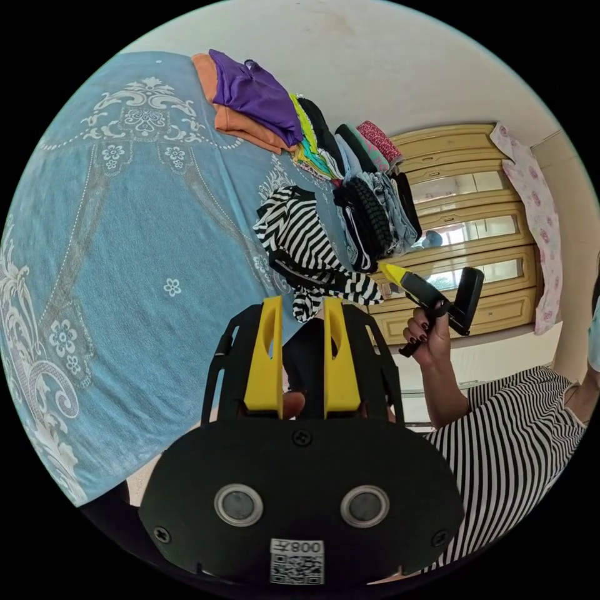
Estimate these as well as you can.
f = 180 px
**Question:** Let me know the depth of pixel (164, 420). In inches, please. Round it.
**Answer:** About 5 in from the camera.

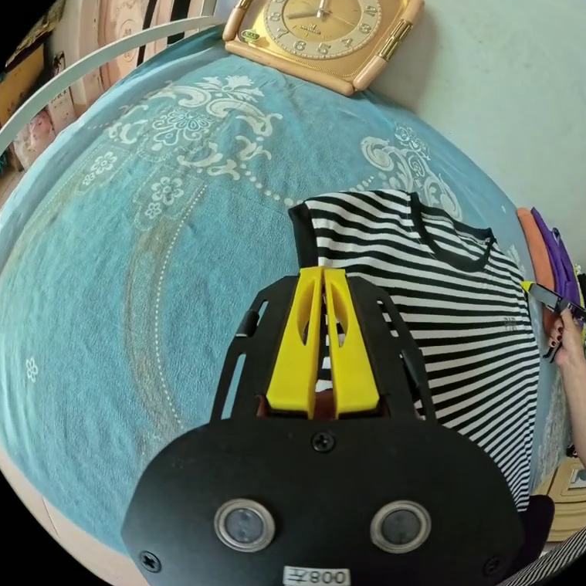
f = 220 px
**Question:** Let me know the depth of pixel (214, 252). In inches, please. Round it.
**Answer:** About 7 in from the camera.

